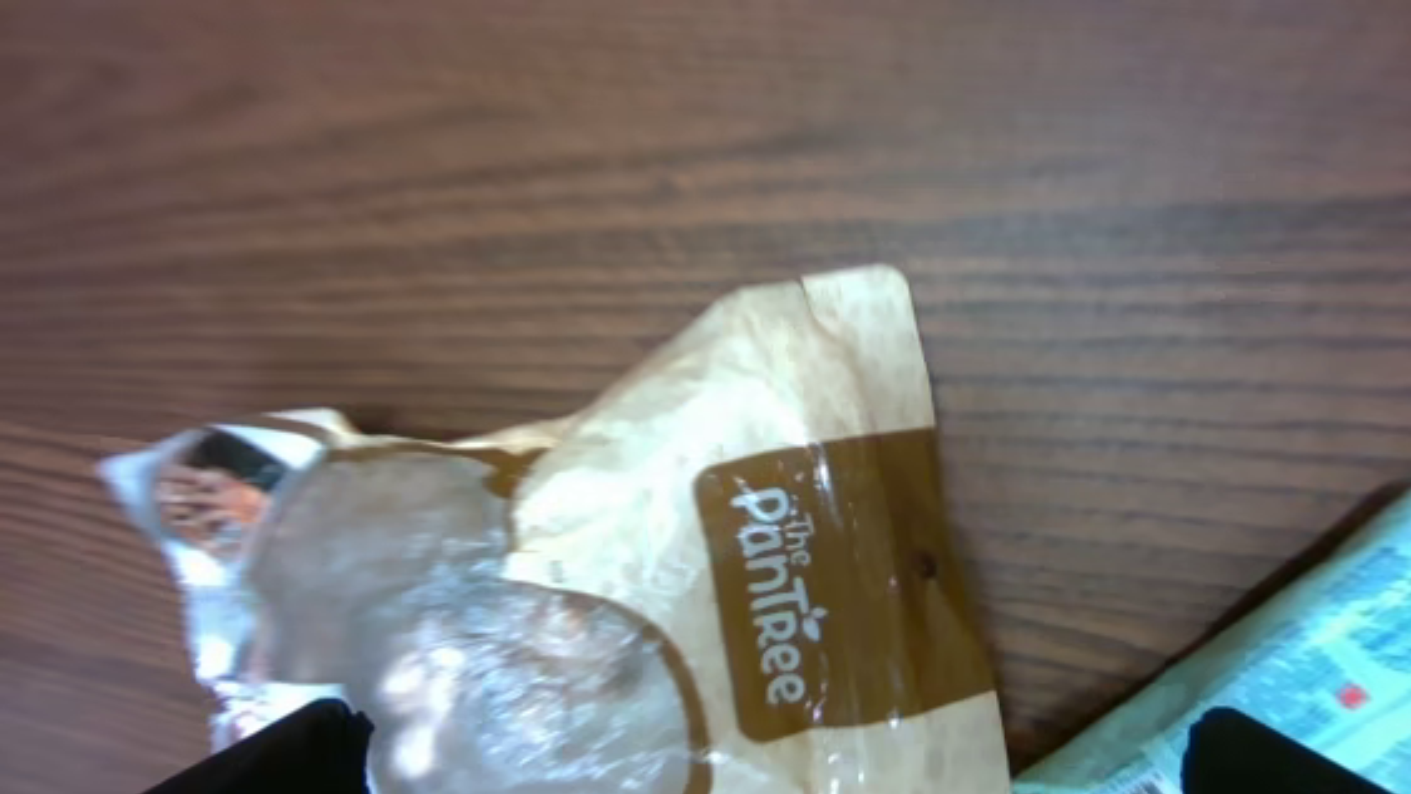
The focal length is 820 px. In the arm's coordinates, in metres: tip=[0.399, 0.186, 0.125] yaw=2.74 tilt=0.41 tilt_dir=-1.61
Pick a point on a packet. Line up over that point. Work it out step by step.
Packet: at (621, 599)
Going straight down, the gripper lands at: (864, 574)
Error right in the picture ≈ -0.059 m
Error up in the picture ≈ -0.008 m
Picture right, in the arm's axes = (cos(yaw), sin(yaw)) = (cos(2.74), sin(2.74)) = (-0.920, 0.391)
Picture up, in the arm's axes = (-sin(yaw), cos(yaw)) = (-0.391, -0.920)
Move = error right × picture right + error up × picture up = -0.059 × (-0.920, 0.391) + (-0.008) × (-0.391, -0.920) = (0.057, -0.016) m
Goal = tip + move = (0.399, 0.186) + (0.057, -0.016) = (0.456, 0.170) m
Distance to move = √(0.057² + (-0.016)²) = 0.059 m
Lined up to begin with (within 0.02 m)? 0.059 ≥ 0.02, so no
